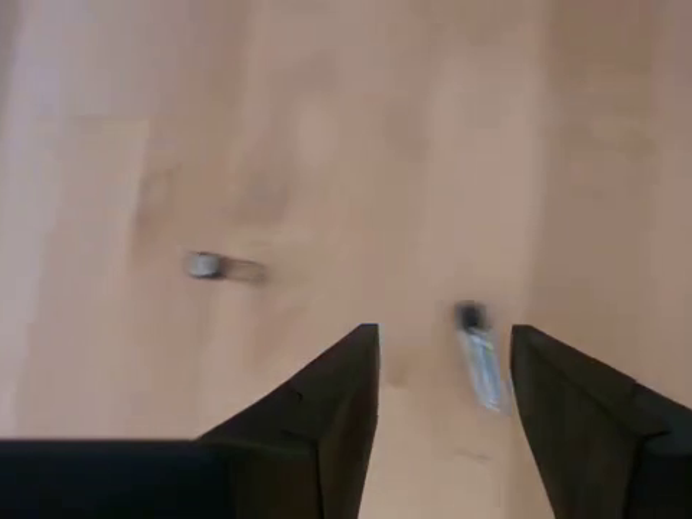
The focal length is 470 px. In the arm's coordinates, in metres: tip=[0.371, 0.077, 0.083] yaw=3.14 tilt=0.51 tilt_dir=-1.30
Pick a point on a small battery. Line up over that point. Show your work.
Small battery: at (479, 358)
Going straight down, the gripper lands at: (467, 339)
Error right in the picture ~ 0.004 m
Error up in the picture ~ -0.007 m
Picture right, in the arm's axes = (cos(yaw), sin(yaw)) = (cos(3.14), sin(3.14)) = (-1.000, 0.002)
Picture up, in the arm's axes = (-sin(yaw), cos(yaw)) = (-0.002, -1.000)
Move = error right * picture right + error up * picture up = 0.004 * (-1.000, 0.002) + (-0.007) * (-0.002, -1.000) = (-0.004, 0.007) m
Target = tip + move = (0.371, 0.077) + (-0.004, 0.007) = (0.367, 0.084) m
Distance to move = sqrt((-0.004)**2 + 0.007**2) = 0.008 m
Lined up to begin with (within 0.02 m)? 0.008 < 0.02, so yes
